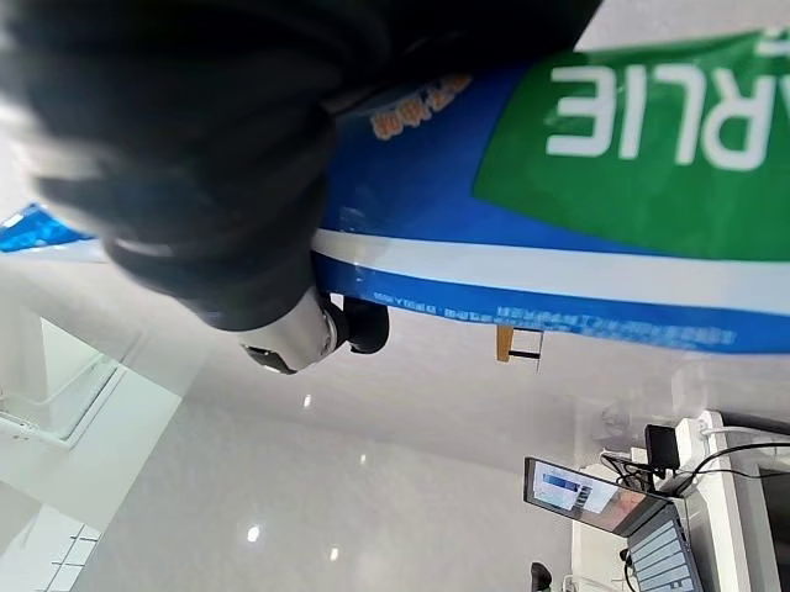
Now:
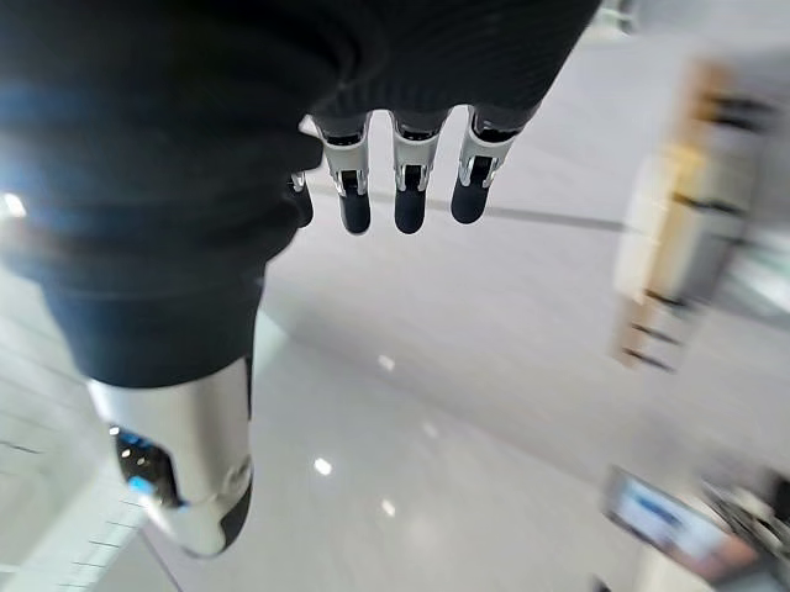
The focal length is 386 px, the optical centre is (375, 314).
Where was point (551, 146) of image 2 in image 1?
hidden
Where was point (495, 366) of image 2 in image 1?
[401, 383]
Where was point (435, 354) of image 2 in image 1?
[343, 384]
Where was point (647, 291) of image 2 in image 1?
hidden
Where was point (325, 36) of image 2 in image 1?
on the gripper
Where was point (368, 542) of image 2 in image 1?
out of view
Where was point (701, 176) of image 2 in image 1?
hidden
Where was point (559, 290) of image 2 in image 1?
hidden
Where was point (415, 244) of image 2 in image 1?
hidden
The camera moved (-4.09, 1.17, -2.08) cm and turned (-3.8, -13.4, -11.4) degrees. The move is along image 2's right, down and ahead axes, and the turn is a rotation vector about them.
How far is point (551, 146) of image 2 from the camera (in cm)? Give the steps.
Match in image 1: hidden, so can't triangulate
Estimated depth ≈ 45.2 cm
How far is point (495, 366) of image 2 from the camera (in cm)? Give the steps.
Match in image 1: (401, 383)
Lens distortion: small
Without the rotation = (401, 383) rotated by (3.8, 13.4, 11.4) degrees = (481, 372)
Parallax in x = 481 - 495 = -14 px
Pixels from centre = 481 - 375 = 106 px
Depth = (focal length · move right - pixels from centre · move ahead) / parallax = (386 · (-4.09) - 106 · (-2.08)) / (-14) = (-1578.74 - (-220.48)) / (-14) = -1358.26 / (-14) = 97.0 cm
